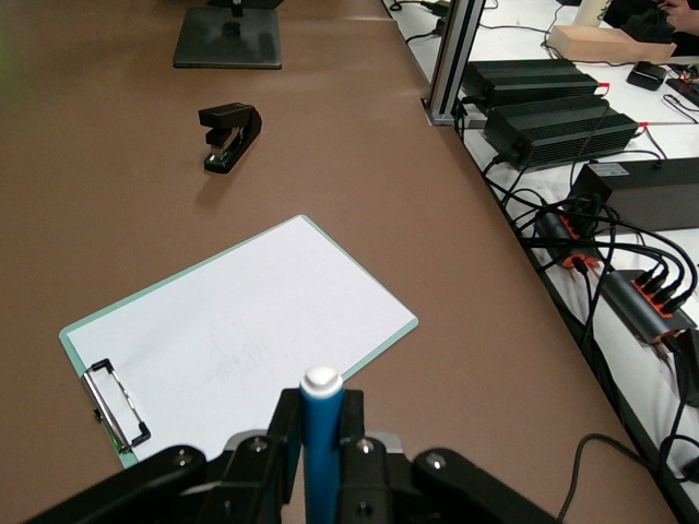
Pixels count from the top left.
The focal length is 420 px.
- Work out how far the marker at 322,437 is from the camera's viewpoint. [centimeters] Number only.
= 14.8
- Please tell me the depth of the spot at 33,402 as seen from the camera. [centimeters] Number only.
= 37.7
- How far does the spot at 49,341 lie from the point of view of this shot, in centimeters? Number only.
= 41.8
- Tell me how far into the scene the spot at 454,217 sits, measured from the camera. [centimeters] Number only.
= 60.6
